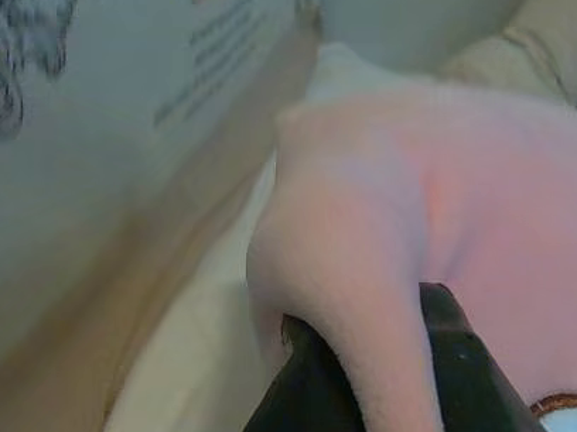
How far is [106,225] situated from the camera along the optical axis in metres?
0.346

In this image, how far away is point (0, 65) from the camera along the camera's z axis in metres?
0.249

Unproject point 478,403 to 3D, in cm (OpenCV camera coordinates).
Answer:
(2.1, 2.1, 6.1)

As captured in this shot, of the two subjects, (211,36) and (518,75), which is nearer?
(211,36)

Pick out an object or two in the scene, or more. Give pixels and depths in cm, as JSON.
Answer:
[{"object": "patterned grey panel", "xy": [47, 99], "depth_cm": 28.0}, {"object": "pink blanket", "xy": [553, 239], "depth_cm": 12.4}]

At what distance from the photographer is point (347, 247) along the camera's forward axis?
0.074m

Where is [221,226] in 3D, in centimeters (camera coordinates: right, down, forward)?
(-5.9, 1.0, 51.8)

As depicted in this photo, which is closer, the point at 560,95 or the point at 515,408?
the point at 515,408

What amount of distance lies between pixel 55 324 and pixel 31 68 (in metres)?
0.125

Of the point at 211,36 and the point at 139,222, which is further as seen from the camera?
the point at 211,36

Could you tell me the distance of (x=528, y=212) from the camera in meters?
0.127

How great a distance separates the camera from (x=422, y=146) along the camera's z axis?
0.127m

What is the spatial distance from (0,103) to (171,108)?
0.189m

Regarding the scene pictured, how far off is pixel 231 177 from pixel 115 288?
0.233 meters

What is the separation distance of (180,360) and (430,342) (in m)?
0.333

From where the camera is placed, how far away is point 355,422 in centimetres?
6.0

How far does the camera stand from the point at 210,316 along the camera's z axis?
41.6cm

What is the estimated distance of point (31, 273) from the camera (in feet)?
0.904
